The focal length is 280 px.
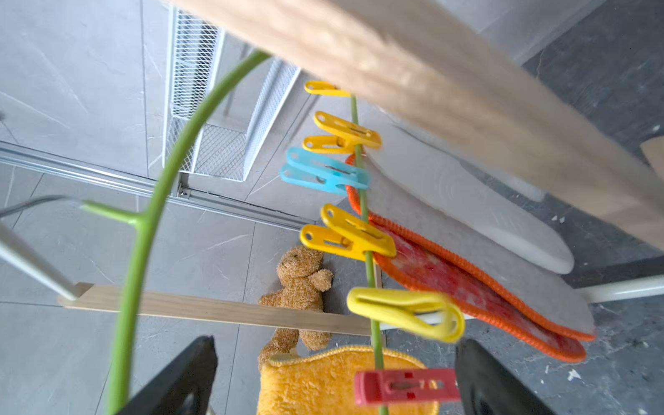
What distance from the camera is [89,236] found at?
664 mm

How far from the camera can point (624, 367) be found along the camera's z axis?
24.4 centimetres

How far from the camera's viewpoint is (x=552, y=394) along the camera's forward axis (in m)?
0.285

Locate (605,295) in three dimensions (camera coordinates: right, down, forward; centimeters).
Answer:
(24.2, 7.2, 24.5)

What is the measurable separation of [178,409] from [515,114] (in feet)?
0.351

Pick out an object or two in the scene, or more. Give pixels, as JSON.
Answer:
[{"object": "hanger", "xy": [144, 220]}]

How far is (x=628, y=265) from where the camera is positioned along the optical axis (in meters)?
0.252

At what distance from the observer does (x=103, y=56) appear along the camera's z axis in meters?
0.427

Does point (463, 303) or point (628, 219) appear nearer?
point (628, 219)

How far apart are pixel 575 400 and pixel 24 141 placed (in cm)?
101.9

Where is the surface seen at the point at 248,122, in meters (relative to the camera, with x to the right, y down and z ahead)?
(-0.159, -0.154, 0.533)

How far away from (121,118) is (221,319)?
42.3cm

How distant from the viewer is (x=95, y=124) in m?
0.563

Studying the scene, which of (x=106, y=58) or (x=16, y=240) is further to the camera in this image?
(x=106, y=58)

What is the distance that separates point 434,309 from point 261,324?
34.6 centimetres

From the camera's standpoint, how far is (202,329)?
71.1cm

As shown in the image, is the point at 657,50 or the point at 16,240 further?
the point at 657,50

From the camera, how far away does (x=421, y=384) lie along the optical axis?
134mm
